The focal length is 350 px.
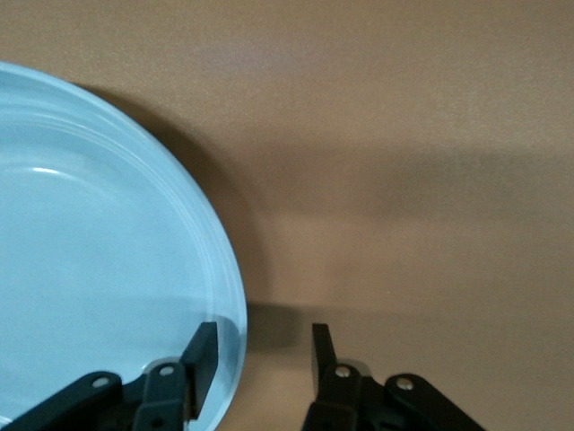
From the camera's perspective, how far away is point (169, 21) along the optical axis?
0.447 feet

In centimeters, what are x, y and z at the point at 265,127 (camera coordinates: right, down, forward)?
(-1.0, -3.7, 14.5)

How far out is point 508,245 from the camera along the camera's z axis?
15.5cm

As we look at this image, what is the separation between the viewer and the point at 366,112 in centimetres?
14.3

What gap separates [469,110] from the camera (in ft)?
0.467

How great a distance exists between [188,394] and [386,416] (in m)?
0.065

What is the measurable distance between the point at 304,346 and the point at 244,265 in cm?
5.0

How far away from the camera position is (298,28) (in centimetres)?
13.6

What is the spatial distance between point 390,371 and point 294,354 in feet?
0.159

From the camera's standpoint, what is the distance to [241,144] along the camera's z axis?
14.7 cm

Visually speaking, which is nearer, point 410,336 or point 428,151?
point 428,151

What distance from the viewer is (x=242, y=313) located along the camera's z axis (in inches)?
5.56

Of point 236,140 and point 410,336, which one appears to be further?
point 410,336

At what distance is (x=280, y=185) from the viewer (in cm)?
15.0

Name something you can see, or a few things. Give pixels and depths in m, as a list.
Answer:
- blue plate (99, 269): 0.153 m

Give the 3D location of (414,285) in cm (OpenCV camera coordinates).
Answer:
(5.8, 3.2, 16.0)

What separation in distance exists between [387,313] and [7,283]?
0.177 metres
